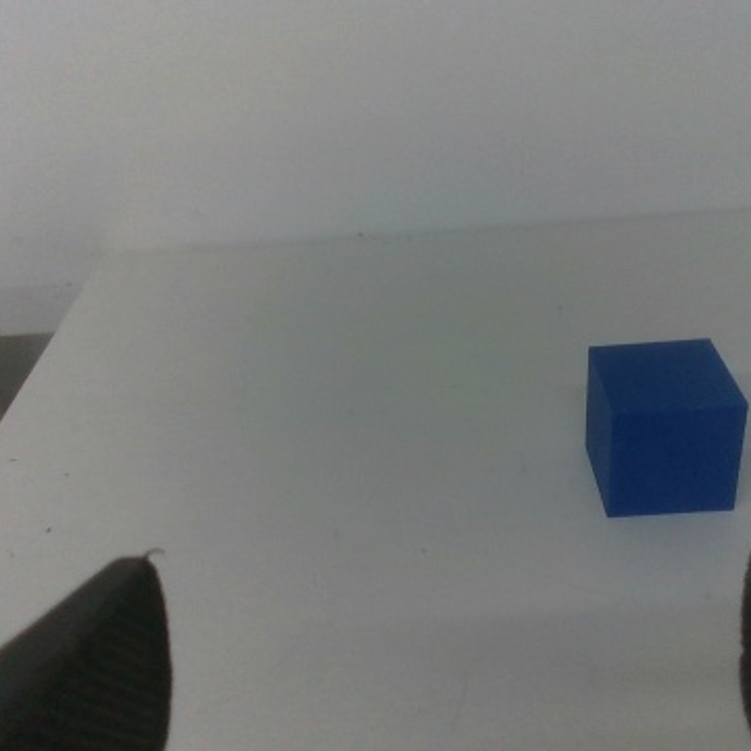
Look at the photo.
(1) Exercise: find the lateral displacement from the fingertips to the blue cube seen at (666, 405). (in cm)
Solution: right: 8.6 cm
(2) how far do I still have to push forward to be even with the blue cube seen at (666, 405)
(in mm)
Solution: 222 mm
